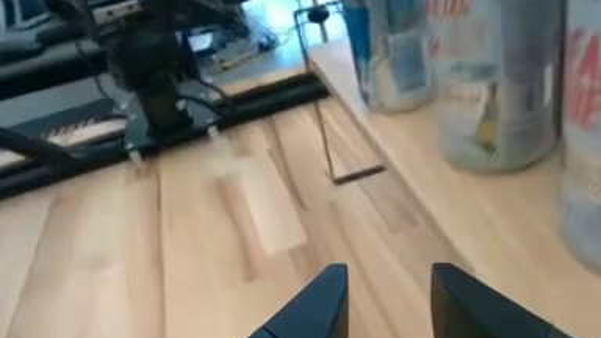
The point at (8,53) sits 109.2 centimeters from the camera.
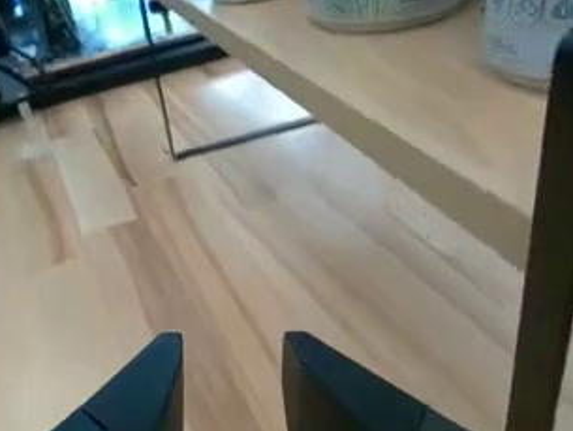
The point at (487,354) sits 29.4 centimeters from the camera.
